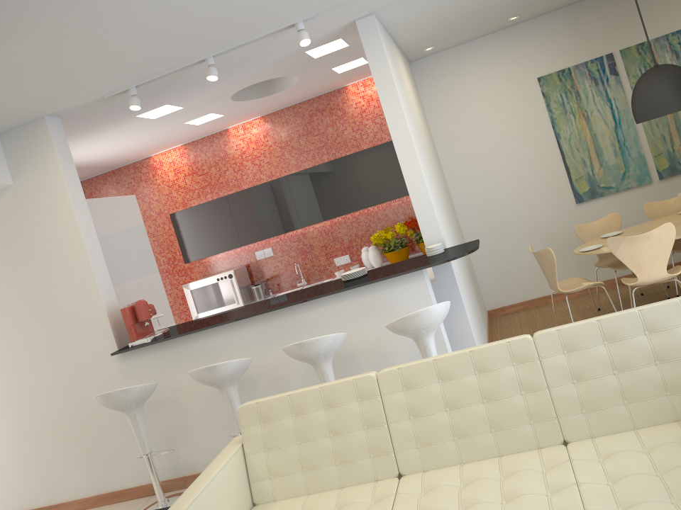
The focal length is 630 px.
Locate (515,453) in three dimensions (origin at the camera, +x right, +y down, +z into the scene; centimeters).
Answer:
(80, 91, 295)

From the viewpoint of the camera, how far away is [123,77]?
4.64 m

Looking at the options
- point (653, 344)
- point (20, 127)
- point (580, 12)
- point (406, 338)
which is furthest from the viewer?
point (580, 12)

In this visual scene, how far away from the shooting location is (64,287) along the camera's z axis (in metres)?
5.17

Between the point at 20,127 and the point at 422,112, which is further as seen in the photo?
the point at 422,112

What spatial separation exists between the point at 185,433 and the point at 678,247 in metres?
4.83

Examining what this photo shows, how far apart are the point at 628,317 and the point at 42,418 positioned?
469cm

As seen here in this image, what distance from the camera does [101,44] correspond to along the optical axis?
3861mm

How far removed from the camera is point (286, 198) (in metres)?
7.52

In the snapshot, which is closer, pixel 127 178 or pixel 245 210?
pixel 245 210

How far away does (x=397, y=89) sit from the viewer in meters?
4.99

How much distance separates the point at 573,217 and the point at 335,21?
382 centimetres

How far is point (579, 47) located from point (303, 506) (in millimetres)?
5897

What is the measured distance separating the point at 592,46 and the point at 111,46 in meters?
5.26

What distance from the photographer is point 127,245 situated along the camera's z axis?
593 cm

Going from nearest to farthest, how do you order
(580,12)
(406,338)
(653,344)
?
(653,344)
(406,338)
(580,12)

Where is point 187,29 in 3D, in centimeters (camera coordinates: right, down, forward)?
(-101, -149, 405)

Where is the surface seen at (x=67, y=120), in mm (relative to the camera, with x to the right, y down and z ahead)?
(-2347, -1159, 5326)

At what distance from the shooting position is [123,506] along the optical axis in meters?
5.20

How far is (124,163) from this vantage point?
821 cm

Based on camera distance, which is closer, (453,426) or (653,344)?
(653,344)

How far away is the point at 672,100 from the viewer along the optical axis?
5299 millimetres

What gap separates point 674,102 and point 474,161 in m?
2.40
